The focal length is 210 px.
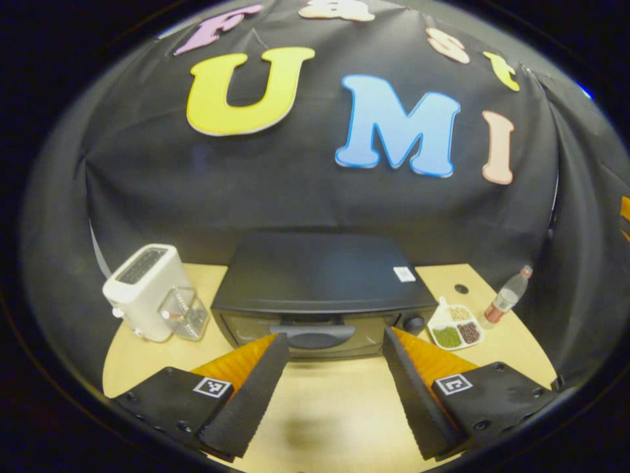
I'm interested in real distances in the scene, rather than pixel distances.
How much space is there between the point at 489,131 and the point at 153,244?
1089 millimetres

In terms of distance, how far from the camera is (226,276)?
30.0 cm

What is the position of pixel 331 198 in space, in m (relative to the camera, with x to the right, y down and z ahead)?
(0.044, -0.121, 0.581)

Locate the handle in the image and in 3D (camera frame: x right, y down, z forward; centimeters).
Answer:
(312, 334), at (-0.5, 12.9, 21.9)

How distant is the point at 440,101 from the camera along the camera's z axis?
16.65 inches

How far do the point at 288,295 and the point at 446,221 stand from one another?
0.616m

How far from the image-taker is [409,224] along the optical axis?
624 mm

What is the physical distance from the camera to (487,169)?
1.669 feet

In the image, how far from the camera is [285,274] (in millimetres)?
310

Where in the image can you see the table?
[331, 407]

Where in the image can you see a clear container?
(183, 315)

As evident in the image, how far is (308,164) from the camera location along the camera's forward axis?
1.741 ft

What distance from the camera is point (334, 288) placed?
0.283 m

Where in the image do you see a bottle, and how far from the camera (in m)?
(506, 296), 0.331 m

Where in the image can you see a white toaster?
(144, 289)

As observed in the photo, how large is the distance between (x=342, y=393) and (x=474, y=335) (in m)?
0.357

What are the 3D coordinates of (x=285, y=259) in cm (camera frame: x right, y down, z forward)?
(-5.1, 4.4, 35.0)

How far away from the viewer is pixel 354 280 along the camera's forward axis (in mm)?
302

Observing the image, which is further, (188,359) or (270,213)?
(270,213)

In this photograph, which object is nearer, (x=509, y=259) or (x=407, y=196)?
(x=407, y=196)

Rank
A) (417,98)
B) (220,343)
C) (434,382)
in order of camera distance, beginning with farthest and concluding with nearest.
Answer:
(417,98) → (220,343) → (434,382)

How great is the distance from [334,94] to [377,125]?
0.153 metres

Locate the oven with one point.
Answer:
(317, 295)
